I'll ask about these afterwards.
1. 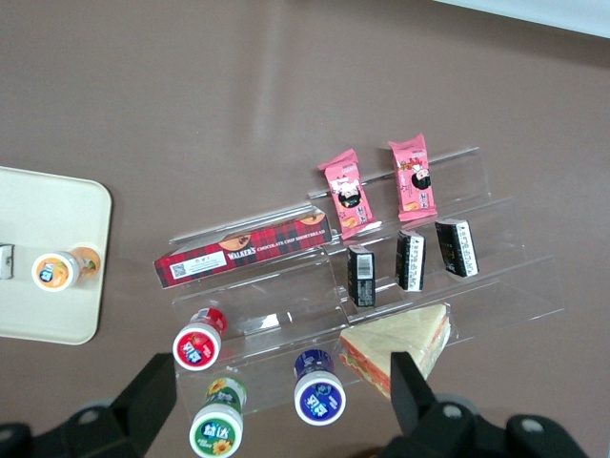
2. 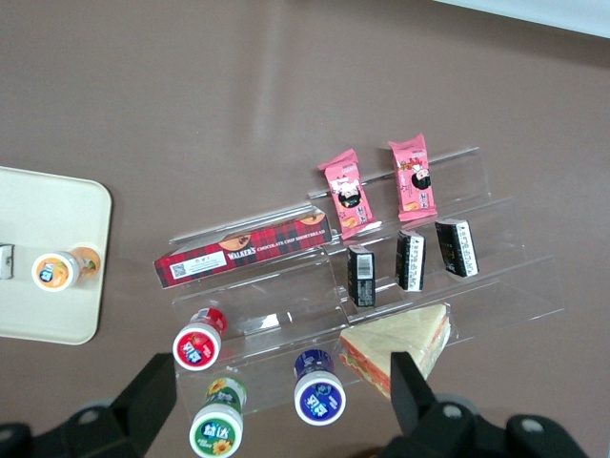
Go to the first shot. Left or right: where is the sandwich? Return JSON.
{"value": "right"}
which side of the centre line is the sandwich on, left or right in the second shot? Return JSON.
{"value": "right"}
